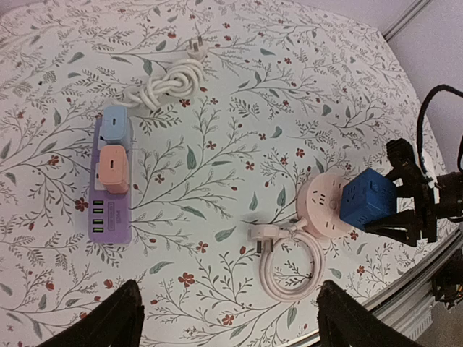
In the direction the gripper is pointing, how far off is the purple power strip? Round it. Write numbers in words. -> Fifteen centimetres
distance from camera to the blue cube socket located at (369, 200)? Round it. Write numbers in words. -> Twenty-seven centimetres
Tell me if the blue cube socket located at (369, 200) is further right than the fingers. Answer yes or no. -> Yes
Could you tell me how far to the left or right the purple power strip is from the fingers? Round it. Write numbers in words. -> Left: fourteen centimetres
